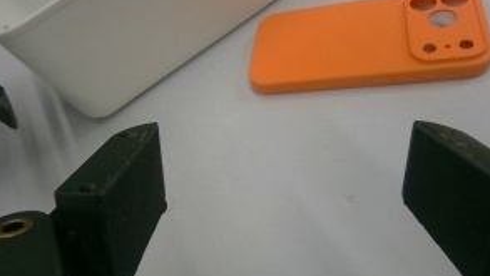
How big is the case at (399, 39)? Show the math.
Physical size ≈ 15.0 cm
Endpoints: (254, 57), (489, 28)
Size in the image = √((489 − 254)² + (57 − 28)²) = 237 px
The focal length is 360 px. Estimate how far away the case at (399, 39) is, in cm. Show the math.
Depth = focal length × physical size / size in the image = 360 × 15.0 / 237 = 22.8 cm
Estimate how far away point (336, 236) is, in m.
0.190
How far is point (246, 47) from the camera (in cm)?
29.0
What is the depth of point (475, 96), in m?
0.211
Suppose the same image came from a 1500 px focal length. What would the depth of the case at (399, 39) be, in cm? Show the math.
Depth = focal length × physical size / size in the image = 1500 × 15.0 / 237 = 94.9 cm
